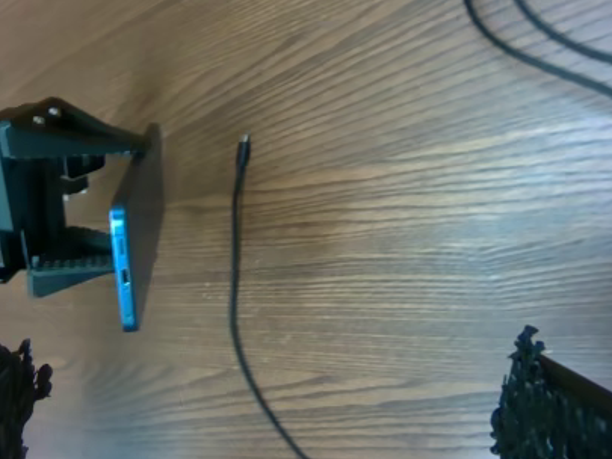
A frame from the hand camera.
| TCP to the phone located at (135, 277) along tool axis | 14.9 centimeters |
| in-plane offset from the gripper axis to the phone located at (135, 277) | 7.4 centimeters to the left; 7.9 centimeters down |
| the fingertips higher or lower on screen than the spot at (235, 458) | higher |
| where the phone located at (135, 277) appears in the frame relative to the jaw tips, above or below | above |
